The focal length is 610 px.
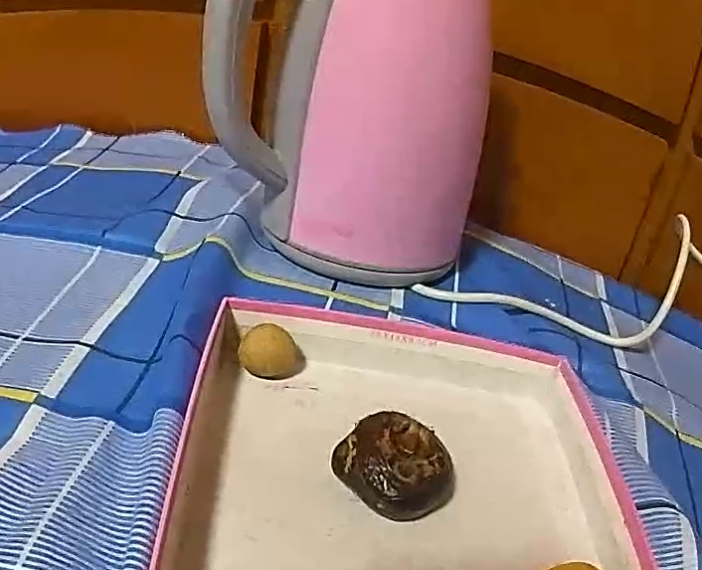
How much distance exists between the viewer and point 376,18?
0.335 meters

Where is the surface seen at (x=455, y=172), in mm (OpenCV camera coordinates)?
(70, -76, 397)

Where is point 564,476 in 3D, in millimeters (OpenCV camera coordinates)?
(110, 89, 285)

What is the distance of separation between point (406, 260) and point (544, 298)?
0.126 m

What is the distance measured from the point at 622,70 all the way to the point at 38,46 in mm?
587

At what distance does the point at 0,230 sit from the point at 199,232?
152 millimetres

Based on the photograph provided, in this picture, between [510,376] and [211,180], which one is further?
[211,180]

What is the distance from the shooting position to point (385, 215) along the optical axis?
388 millimetres

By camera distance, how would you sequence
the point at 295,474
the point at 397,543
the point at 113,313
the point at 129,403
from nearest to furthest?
the point at 397,543
the point at 295,474
the point at 129,403
the point at 113,313

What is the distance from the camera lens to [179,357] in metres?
0.282

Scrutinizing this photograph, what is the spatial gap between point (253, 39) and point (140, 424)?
0.428 m

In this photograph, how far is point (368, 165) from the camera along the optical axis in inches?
14.70

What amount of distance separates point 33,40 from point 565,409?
0.641 metres

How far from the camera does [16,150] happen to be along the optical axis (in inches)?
22.14

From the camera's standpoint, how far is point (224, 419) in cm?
26.5

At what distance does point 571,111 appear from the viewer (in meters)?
0.524

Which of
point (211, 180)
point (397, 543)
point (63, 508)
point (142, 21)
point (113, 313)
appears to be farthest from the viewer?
point (142, 21)

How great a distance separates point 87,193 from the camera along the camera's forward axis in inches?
18.60

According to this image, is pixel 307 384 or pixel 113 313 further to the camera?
pixel 113 313

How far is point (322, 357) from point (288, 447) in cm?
6.9

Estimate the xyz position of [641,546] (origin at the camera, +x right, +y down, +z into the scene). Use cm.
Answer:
(12.6, 9.7, 21.8)

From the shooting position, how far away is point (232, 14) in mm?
316

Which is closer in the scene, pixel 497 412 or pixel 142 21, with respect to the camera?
pixel 497 412
